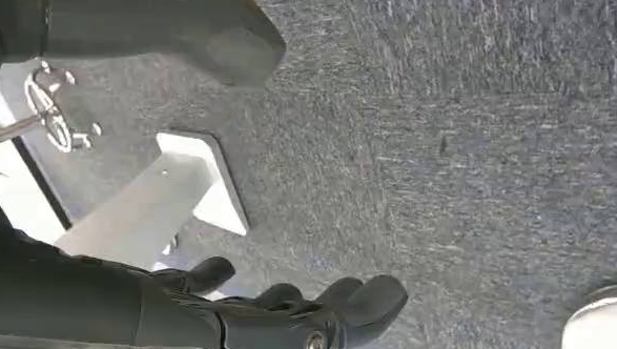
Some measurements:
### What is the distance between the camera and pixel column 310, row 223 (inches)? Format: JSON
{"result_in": 40.9}

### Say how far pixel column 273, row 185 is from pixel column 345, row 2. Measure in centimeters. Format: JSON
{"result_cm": 48.0}

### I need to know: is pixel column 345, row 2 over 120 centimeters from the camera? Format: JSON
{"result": false}

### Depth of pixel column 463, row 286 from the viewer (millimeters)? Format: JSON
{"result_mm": 841}

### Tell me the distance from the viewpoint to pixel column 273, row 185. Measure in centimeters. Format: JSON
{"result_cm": 105.8}

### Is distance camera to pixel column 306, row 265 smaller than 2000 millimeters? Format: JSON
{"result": true}

